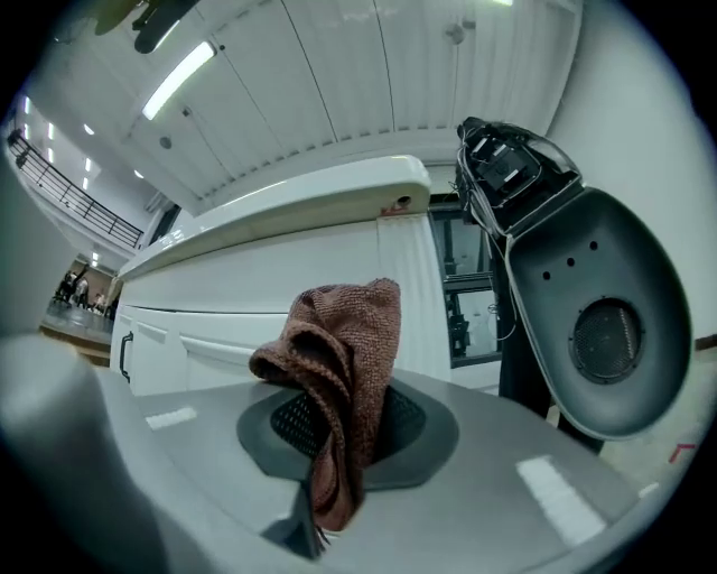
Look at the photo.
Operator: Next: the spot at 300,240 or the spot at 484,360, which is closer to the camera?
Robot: the spot at 300,240
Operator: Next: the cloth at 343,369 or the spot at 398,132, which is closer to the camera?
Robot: the cloth at 343,369
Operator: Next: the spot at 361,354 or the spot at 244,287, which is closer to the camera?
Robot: the spot at 361,354
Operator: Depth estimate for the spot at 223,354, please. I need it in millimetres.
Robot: 147 millimetres
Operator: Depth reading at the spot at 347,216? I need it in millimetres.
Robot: 167 millimetres
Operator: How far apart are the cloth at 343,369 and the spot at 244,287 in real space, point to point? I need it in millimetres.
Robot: 161 millimetres
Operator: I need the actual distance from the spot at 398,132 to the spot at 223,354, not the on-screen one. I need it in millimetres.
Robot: 2420 millimetres
